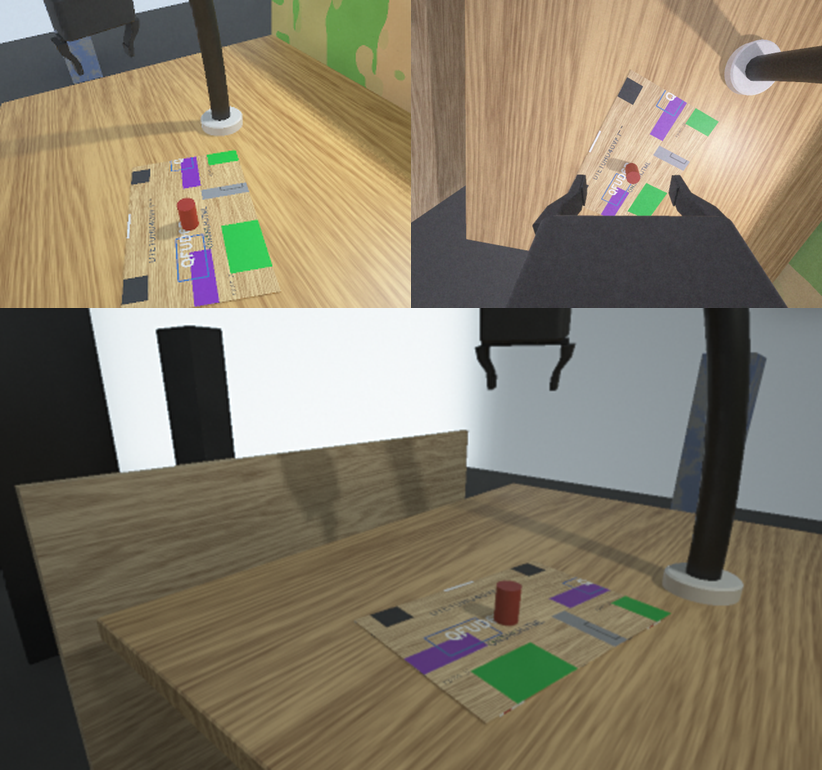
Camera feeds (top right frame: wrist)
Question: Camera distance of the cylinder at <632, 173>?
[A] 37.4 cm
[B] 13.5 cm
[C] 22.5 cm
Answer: [A] 37.4 cm

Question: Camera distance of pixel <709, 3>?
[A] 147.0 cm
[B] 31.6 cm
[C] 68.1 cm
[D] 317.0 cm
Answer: [B] 31.6 cm

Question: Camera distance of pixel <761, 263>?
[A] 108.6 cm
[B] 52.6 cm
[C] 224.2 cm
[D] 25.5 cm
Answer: [B] 52.6 cm

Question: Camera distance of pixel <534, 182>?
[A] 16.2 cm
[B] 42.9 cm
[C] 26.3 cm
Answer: [B] 42.9 cm

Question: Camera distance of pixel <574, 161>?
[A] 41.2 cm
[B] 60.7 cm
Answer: [A] 41.2 cm

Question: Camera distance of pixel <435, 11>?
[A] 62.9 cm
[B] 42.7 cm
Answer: [B] 42.7 cm

